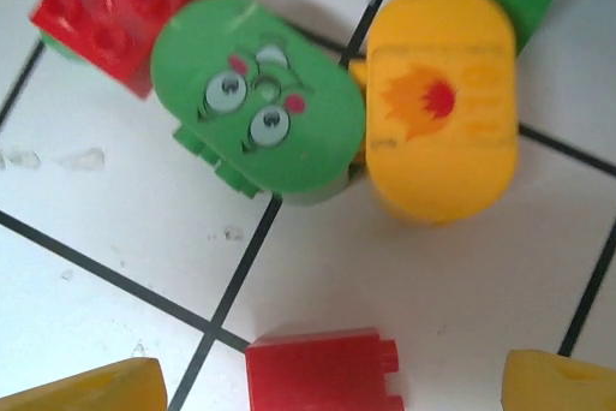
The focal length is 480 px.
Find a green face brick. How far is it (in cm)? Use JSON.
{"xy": [261, 109], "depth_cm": 12.4}
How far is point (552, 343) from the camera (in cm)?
14.3
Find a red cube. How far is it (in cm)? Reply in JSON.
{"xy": [320, 397], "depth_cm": 13.1}
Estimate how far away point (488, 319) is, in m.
0.145
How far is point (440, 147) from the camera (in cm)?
12.0
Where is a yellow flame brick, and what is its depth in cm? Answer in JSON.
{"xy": [438, 105], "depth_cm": 12.1}
